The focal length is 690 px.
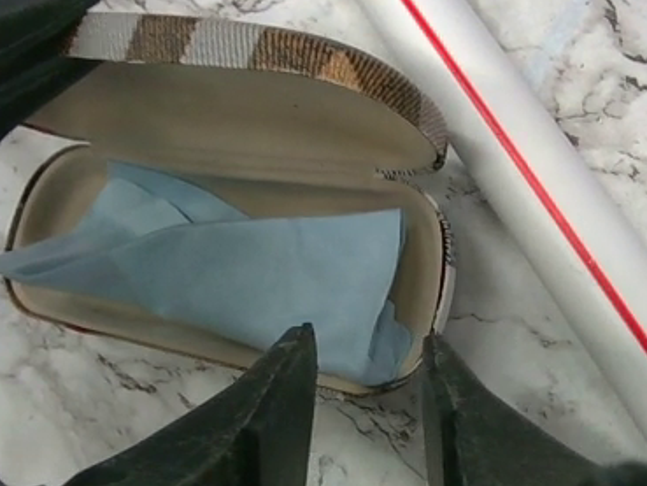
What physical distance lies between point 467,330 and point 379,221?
0.051 meters

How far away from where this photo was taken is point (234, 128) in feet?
0.520

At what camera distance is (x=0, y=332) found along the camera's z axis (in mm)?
284

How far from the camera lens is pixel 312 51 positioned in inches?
4.90

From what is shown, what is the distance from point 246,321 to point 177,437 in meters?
0.074

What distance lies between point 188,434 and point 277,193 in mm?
86

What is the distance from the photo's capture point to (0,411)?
0.278m

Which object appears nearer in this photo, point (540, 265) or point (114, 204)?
point (540, 265)

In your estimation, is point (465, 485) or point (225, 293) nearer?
point (465, 485)

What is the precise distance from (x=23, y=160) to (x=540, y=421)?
22.7cm

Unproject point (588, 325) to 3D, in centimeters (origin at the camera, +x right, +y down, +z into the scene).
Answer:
(6.0, 1.9, 15.0)

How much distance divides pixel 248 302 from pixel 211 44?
6.0cm

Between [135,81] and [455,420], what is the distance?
0.348ft

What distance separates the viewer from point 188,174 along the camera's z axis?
7.10 inches

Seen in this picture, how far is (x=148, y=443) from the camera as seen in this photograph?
0.092 metres

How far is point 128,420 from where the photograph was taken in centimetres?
24.6

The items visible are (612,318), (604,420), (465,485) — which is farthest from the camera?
(604,420)

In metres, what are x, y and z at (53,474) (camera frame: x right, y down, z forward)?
(-0.099, 0.085, 0.260)

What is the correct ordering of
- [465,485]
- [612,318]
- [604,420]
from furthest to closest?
1. [604,420]
2. [612,318]
3. [465,485]

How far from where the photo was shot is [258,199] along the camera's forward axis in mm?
173

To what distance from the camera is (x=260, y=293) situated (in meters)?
0.165

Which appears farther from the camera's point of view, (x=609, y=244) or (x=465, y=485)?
(x=609, y=244)

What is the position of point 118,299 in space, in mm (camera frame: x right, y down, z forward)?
(-53, 15, 185)
